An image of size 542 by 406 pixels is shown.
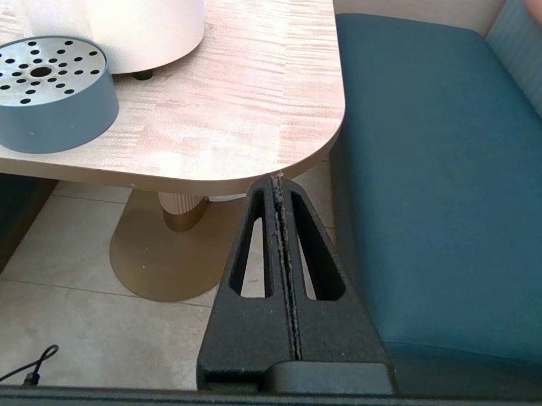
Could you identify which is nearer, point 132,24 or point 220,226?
point 132,24

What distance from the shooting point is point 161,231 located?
1.094m

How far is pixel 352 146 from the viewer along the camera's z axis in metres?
0.849

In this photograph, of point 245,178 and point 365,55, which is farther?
point 365,55

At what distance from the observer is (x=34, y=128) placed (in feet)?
0.916

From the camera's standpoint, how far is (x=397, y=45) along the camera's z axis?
3.725ft

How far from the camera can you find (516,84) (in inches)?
42.55

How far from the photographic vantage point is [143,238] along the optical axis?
1068mm

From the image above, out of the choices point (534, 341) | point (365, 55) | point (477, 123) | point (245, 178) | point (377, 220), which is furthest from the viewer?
point (365, 55)

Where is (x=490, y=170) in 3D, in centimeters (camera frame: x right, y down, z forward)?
(45.7, -6.9, 79.6)

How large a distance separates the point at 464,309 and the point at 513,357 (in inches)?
3.47

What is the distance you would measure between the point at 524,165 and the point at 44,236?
1249 mm

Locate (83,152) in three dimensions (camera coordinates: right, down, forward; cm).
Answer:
(-16.9, -4.5, 31.3)

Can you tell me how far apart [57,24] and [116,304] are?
0.765m

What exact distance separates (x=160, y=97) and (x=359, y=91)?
707 mm

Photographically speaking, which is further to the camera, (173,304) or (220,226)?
(220,226)

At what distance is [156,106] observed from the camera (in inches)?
14.38

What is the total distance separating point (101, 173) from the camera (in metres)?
0.306

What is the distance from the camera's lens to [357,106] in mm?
924

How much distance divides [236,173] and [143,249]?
83.1 centimetres

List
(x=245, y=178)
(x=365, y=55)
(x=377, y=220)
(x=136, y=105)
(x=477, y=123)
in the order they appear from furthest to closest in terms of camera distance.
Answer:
(x=365, y=55)
(x=477, y=123)
(x=377, y=220)
(x=136, y=105)
(x=245, y=178)

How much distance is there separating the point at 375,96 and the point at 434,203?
1.191 ft

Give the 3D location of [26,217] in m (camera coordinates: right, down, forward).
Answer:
(-0.720, 0.042, 1.004)
